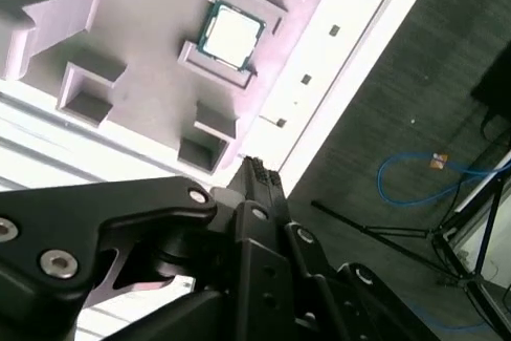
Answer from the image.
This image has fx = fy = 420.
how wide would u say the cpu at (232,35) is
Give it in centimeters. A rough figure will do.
I'd put it at 4 cm.
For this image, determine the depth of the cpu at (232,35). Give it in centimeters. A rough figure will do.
The cpu at (232,35) sits about 29 cm away.
